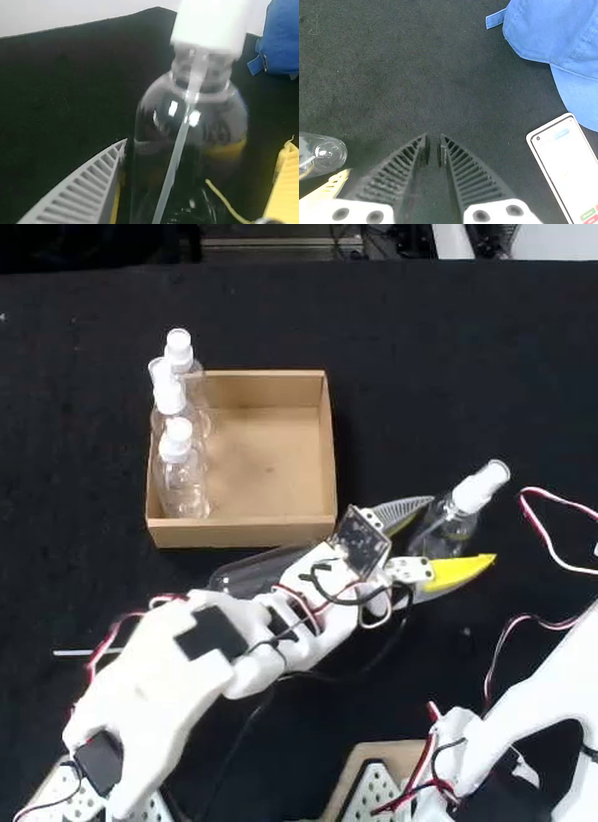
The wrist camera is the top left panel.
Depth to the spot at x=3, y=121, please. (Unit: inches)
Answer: Looks like 10.2in.
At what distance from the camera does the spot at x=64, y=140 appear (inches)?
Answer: Maybe 9.5in.
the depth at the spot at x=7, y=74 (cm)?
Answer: Roughly 32.9cm.
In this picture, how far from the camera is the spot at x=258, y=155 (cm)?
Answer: That's 24.1cm.
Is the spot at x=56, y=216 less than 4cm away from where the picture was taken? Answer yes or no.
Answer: no
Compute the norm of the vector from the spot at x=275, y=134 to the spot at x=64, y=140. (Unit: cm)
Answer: It comes to 18.9cm.
